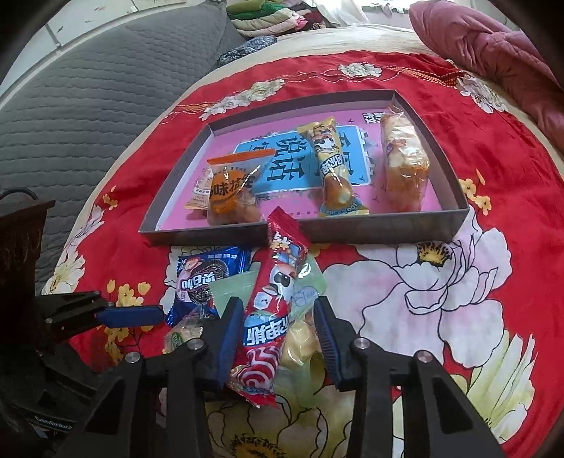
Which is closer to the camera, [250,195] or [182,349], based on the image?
[182,349]

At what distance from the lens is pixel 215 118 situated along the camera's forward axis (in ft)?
1.226

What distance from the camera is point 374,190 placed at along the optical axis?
172 mm

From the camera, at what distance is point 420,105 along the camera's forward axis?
21.7cm

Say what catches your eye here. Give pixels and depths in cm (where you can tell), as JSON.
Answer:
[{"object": "long red packet", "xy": [271, 313], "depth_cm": 10.5}, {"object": "pale green wrapper", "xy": [306, 282], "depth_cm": 13.7}, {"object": "grey quilted headboard", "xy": [88, 105]}, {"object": "red floral cloth", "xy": [510, 175]}, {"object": "blue cookie pack", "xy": [200, 275], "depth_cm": 16.4}, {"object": "shallow grey tray", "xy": [387, 231], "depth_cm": 13.5}]

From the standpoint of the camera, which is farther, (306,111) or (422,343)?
(306,111)

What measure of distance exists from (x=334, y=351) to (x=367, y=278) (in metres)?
0.076

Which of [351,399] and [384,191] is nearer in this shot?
[351,399]

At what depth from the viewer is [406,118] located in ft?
0.453

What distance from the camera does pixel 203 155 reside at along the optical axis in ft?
0.986

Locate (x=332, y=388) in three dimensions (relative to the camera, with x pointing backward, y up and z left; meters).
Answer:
(-0.106, -0.085, -0.032)

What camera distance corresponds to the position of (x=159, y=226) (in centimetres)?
22.8

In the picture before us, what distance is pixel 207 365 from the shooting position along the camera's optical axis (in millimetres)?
69

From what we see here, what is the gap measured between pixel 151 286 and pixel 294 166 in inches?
7.73

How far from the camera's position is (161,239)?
0.199m

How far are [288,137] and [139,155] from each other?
0.396m

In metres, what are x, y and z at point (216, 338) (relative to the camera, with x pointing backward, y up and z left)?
(-0.082, -0.038, 0.026)

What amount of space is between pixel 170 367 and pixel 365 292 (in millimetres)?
122
